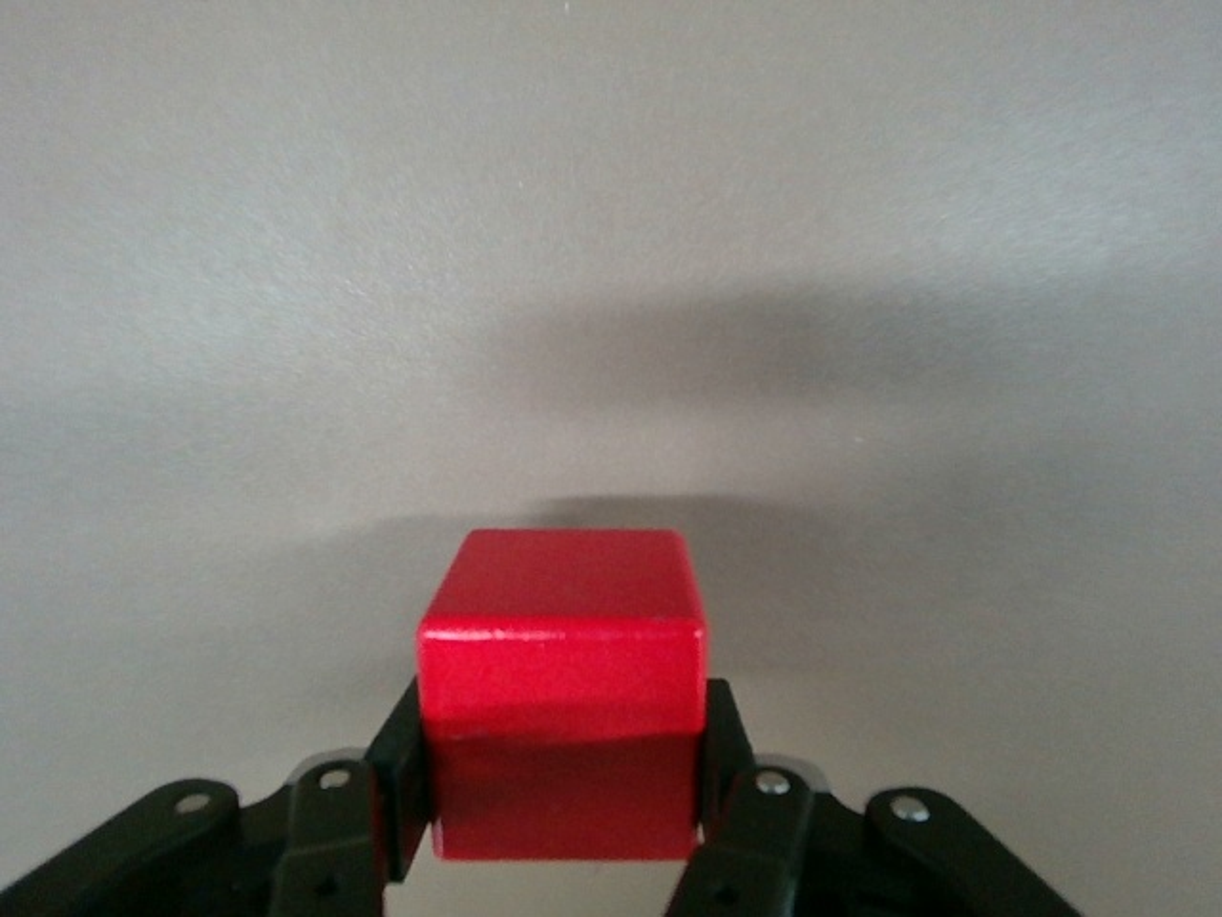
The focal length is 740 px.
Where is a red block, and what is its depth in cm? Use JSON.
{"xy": [562, 650], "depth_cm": 13.2}
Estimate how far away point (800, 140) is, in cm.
19.8
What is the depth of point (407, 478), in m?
0.215
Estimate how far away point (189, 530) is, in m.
0.217
